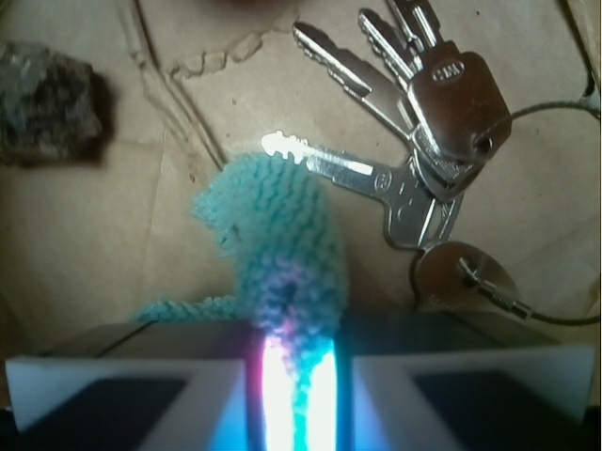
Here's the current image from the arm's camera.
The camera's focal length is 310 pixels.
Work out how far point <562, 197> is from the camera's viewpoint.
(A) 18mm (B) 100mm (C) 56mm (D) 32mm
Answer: B
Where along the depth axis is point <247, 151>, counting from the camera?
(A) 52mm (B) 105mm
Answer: B
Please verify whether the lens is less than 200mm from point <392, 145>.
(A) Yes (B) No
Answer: A
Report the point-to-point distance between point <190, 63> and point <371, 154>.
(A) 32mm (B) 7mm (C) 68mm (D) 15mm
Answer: C
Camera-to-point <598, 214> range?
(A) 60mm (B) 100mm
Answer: B
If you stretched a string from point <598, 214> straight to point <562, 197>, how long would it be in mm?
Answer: 17mm.
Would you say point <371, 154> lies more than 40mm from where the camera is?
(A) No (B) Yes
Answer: B
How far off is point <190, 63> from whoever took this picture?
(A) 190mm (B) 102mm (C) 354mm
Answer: B
